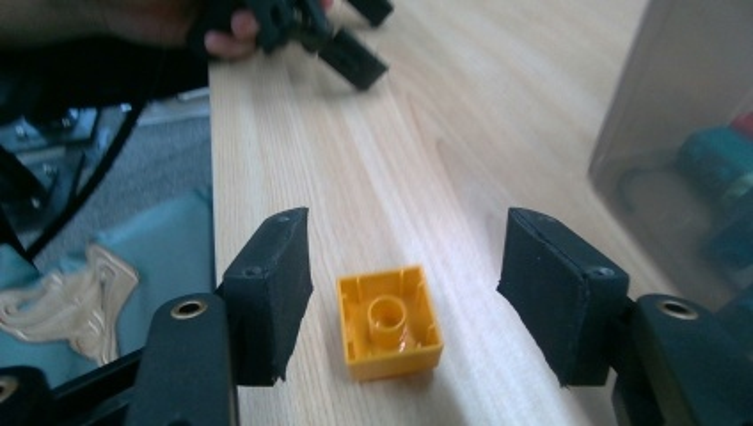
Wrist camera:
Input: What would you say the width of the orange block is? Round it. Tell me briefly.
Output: About 3 cm.
